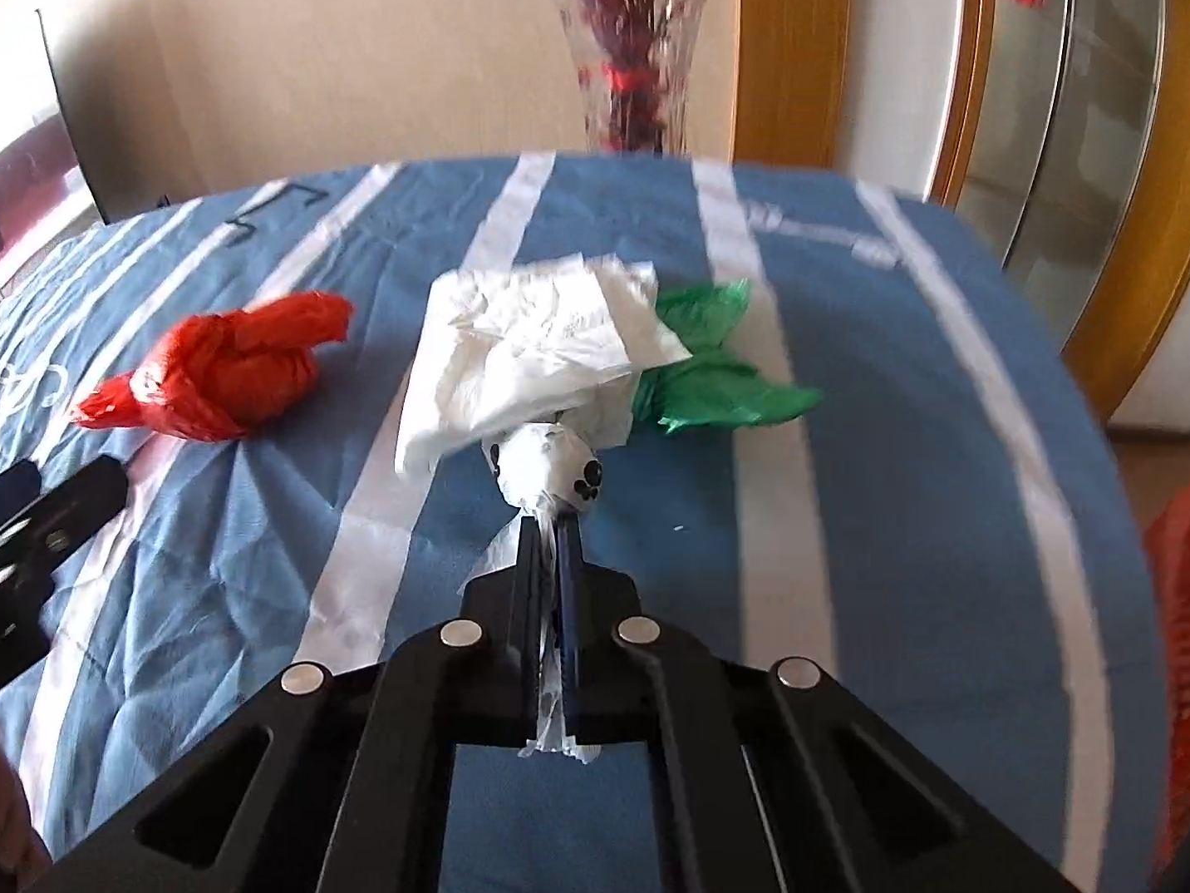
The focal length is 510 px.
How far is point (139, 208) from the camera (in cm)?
89.5
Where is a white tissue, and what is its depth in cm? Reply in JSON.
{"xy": [557, 340], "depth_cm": 16.3}
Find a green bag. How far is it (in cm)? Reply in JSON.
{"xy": [718, 389], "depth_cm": 15.0}
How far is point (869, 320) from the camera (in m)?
0.215
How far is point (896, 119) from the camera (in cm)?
56.7
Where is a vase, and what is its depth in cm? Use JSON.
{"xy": [635, 58], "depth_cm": 34.9}
